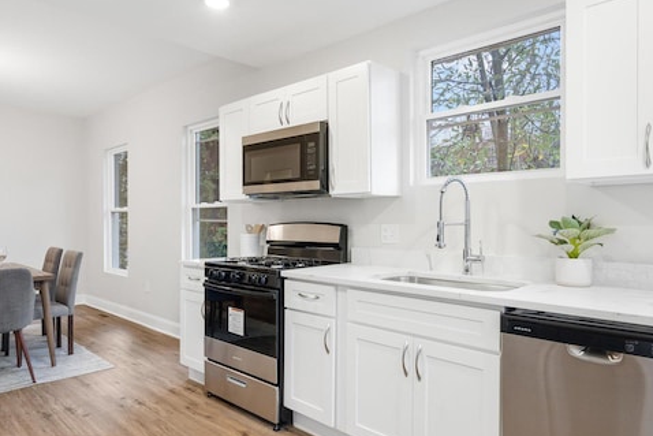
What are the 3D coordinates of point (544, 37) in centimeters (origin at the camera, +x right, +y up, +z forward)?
(114, 94, 256)

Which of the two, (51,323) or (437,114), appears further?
(51,323)

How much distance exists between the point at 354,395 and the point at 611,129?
1.65 metres

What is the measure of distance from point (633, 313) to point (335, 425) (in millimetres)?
1511

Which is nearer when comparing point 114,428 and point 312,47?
point 114,428

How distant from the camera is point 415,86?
2.96 m

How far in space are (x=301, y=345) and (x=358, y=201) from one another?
1077 mm

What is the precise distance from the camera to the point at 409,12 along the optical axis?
9.69 ft

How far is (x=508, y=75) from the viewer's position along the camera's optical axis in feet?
8.77

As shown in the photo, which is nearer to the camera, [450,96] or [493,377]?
[493,377]

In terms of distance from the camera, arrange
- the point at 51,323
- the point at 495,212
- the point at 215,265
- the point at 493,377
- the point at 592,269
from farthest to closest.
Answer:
the point at 51,323
the point at 215,265
the point at 495,212
the point at 592,269
the point at 493,377

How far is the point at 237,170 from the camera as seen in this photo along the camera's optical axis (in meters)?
3.57

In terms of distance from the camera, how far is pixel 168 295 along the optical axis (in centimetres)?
480

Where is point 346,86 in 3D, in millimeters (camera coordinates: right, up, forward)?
(114, 791, 2854)

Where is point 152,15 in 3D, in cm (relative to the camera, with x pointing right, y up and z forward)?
(-113, 130, 297)

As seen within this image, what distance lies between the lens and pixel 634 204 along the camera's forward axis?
2.16m

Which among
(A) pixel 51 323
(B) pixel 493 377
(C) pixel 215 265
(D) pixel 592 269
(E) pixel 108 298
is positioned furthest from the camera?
(E) pixel 108 298

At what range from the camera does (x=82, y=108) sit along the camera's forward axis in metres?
5.99

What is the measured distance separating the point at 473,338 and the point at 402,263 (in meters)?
1.04

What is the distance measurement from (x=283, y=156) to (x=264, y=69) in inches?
47.9

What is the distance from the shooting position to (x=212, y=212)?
4.61m

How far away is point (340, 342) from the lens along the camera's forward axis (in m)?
2.44

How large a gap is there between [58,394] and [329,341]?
6.79ft
